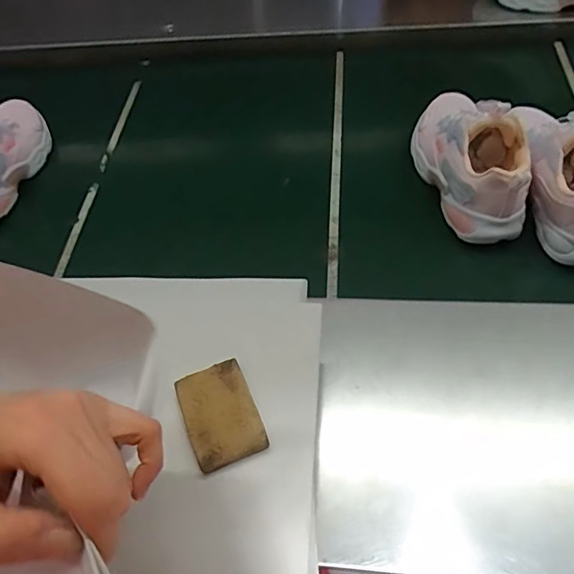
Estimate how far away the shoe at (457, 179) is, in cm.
56.0
